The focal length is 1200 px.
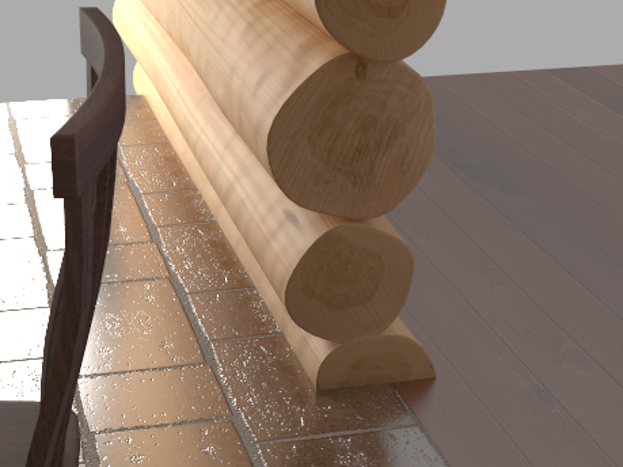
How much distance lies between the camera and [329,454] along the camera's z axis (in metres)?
2.84

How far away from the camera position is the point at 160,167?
14.9 ft

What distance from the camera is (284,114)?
2.78 m

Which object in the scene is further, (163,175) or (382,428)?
(163,175)

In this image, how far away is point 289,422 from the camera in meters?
2.96

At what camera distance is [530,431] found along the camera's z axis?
2981 millimetres

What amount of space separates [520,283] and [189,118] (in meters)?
1.19

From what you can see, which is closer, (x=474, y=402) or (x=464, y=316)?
(x=474, y=402)

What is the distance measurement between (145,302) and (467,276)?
100 centimetres

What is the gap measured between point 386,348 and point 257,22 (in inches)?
35.7

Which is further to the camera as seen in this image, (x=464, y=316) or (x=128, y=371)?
(x=464, y=316)

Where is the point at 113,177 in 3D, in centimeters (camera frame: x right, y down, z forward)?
(-17, -5, 105)

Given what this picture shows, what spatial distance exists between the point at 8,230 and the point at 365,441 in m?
1.64

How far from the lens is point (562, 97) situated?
5.53 meters

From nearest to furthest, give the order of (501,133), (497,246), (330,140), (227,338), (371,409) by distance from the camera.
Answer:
1. (330,140)
2. (371,409)
3. (227,338)
4. (497,246)
5. (501,133)

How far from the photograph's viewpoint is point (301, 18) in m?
3.06

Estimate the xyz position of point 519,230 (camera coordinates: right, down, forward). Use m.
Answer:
(0.69, -0.01, 4.13)

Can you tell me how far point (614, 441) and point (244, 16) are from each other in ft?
4.70

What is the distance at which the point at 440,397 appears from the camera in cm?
311

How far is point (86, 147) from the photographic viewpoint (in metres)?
0.90

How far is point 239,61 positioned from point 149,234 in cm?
103

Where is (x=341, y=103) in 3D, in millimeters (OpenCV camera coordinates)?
(66, -295, 2802)

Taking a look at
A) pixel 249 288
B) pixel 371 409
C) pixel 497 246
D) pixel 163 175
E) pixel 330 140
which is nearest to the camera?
pixel 330 140
